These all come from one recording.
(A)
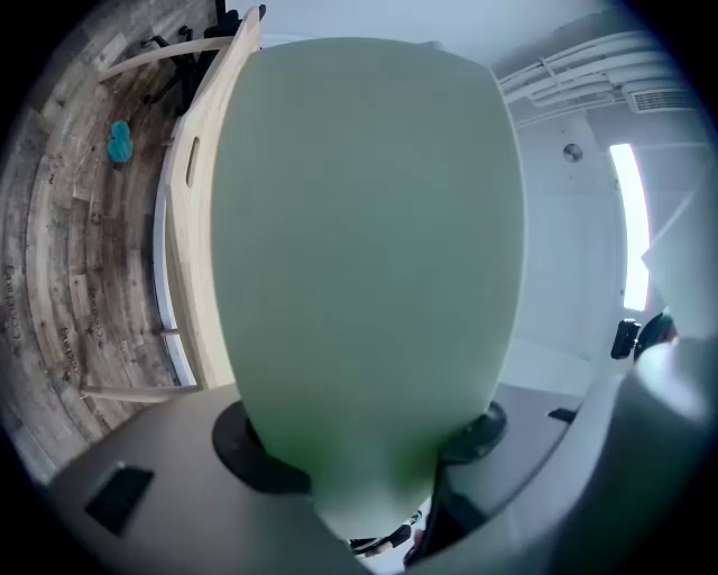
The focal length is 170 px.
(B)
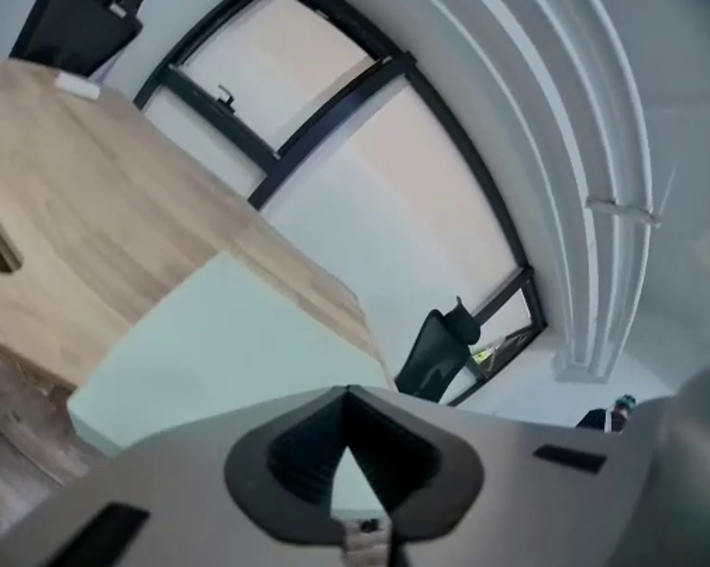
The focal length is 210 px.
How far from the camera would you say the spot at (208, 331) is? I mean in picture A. About 40.3 cm.
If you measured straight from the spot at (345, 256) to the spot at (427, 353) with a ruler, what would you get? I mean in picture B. About 66.1 cm.
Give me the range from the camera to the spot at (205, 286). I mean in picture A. About 39.5 cm.
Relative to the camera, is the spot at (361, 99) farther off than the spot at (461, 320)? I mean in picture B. Nope.
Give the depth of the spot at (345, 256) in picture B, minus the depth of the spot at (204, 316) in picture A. 75.6 cm.
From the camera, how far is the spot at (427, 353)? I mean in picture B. About 100.6 cm.
